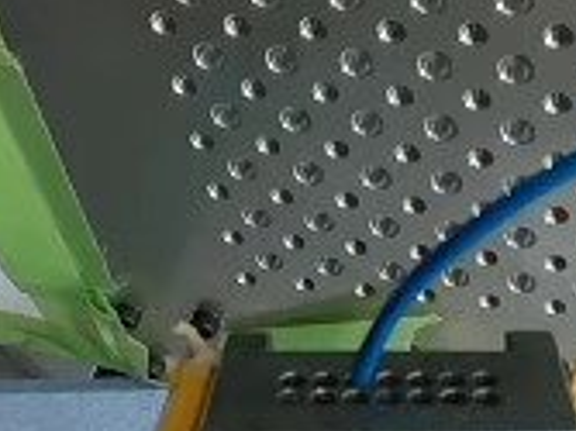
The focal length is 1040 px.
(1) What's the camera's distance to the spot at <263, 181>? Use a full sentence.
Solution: Measured from the camera, the spot at <263, 181> is 30.8 cm away.
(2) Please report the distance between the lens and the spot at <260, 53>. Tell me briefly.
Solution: The depth of the spot at <260, 53> is 27.2 cm.
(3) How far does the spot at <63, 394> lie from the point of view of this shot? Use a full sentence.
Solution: The spot at <63, 394> has a depth from the camera of 41.6 cm.
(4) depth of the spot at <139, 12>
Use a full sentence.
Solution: Along the camera's viewing axis, the spot at <139, 12> is 27.4 cm out.
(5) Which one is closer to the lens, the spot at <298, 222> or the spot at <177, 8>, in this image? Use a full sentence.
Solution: Of the spot at <298, 222> and the spot at <177, 8>, the camera is closer to the spot at <177, 8>.
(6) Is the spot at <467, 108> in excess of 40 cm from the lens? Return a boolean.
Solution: False
